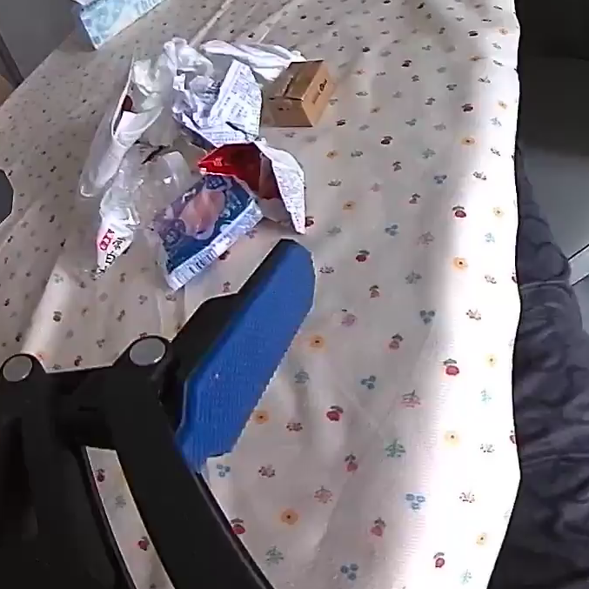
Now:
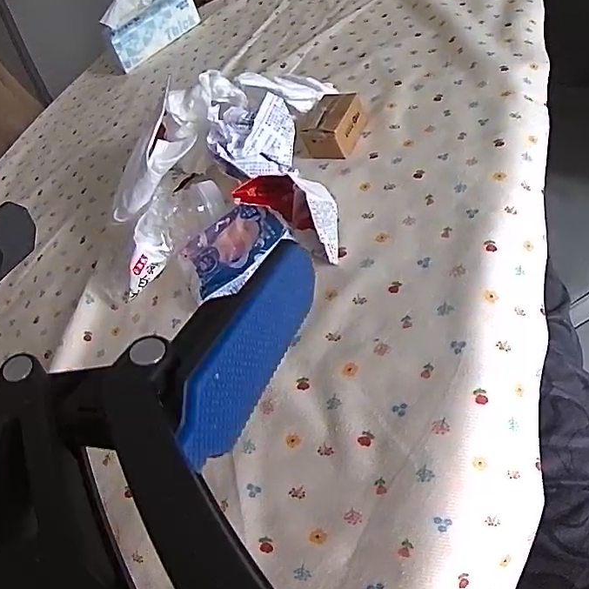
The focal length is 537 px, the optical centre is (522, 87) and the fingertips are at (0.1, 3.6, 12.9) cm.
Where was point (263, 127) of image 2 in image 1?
[229, 96]
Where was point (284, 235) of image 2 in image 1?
[251, 206]
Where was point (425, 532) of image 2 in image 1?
[397, 510]
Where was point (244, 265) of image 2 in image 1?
[210, 237]
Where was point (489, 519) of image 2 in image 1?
[463, 495]
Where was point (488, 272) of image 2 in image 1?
[457, 239]
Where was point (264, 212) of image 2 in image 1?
[231, 182]
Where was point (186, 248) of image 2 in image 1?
[153, 222]
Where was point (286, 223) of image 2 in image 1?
[252, 192]
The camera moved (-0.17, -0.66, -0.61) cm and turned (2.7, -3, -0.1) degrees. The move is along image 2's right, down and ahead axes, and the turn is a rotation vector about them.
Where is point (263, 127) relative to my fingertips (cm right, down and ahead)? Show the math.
Match in image 1: (229, 96)
Lens distortion: too large to triangulate
Depth by eye ≈ 32.9 cm
Right of the camera ≈ -17.4 cm
Down from the camera ≈ 2.7 cm
Offset = (right, down, depth) - fingertips = (-17.4, 2.7, 32.9) - (0.1, 3.6, 12.9) = (-17.5, -0.9, 20.0) cm
Between the fingers? no
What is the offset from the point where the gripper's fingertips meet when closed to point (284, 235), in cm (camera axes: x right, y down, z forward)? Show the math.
Match in image 1: (251, 206)
Lens distortion: too large to triangulate
Depth by eye ≈ 27.7 cm
Right of the camera ≈ -13.6 cm
Down from the camera ≈ 8.5 cm
Offset = (right, down, depth) - fingertips = (-13.6, 8.5, 27.7) - (0.1, 3.6, 12.9) = (-13.7, 4.9, 14.8) cm
Between the fingers? no
